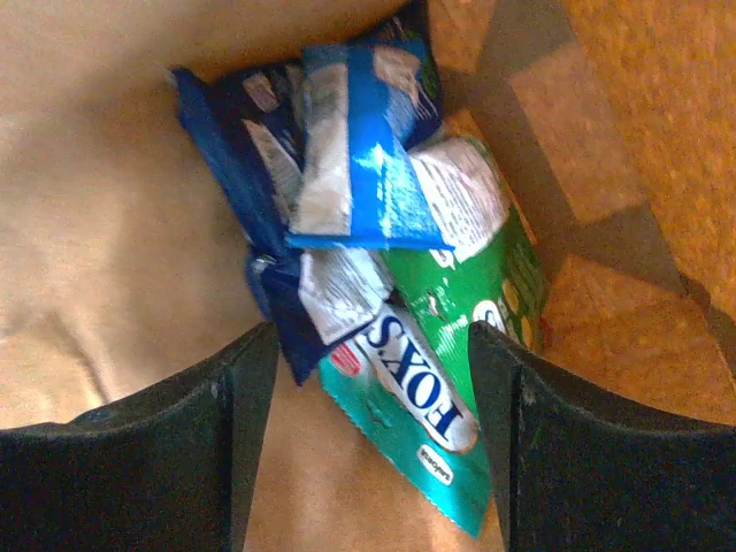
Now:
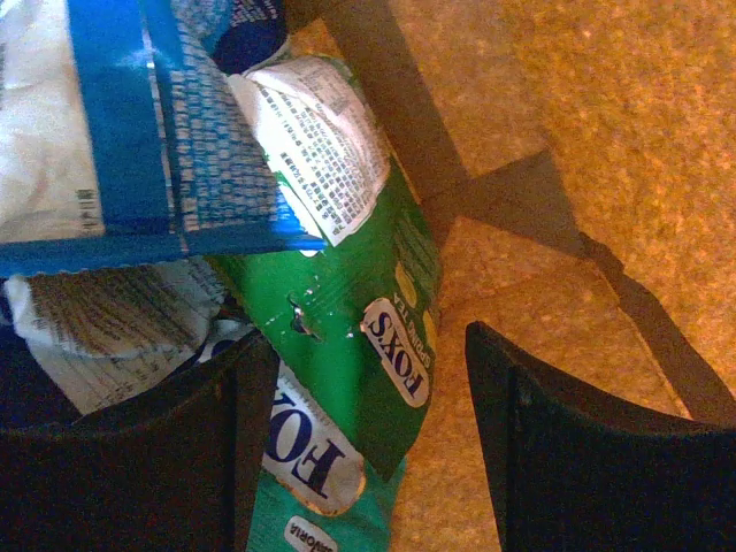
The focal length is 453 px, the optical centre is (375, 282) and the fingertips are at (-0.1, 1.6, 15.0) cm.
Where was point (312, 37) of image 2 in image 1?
[459, 120]
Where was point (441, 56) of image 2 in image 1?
[556, 133]
